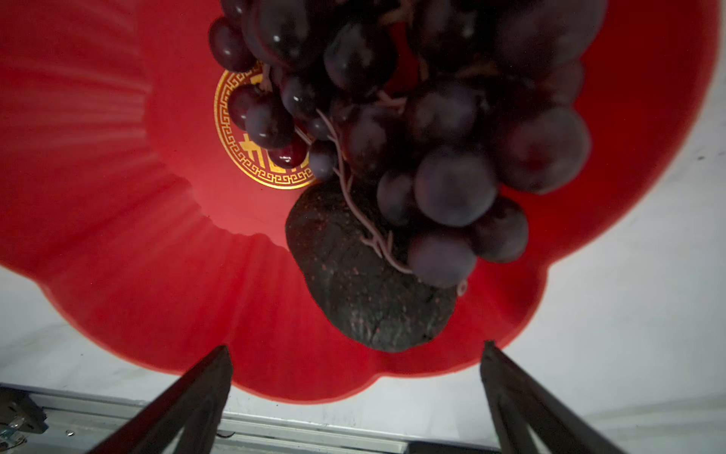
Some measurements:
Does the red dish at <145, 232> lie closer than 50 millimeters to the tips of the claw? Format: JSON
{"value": false}

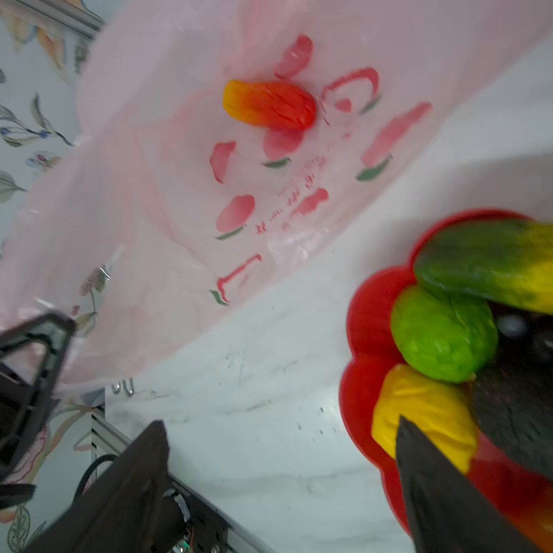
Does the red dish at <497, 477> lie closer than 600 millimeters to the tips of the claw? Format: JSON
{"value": true}

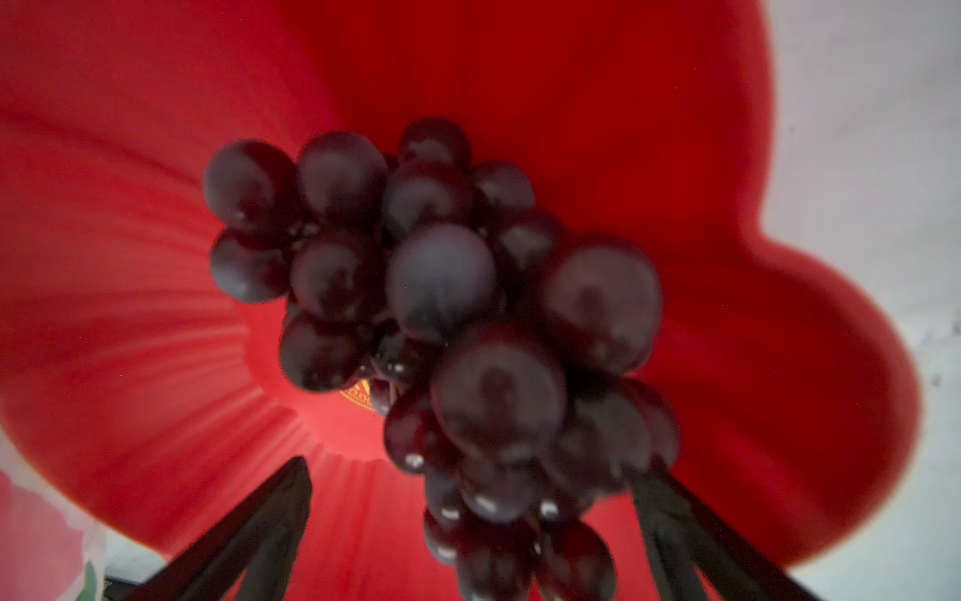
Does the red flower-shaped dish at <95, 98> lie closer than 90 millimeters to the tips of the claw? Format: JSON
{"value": false}

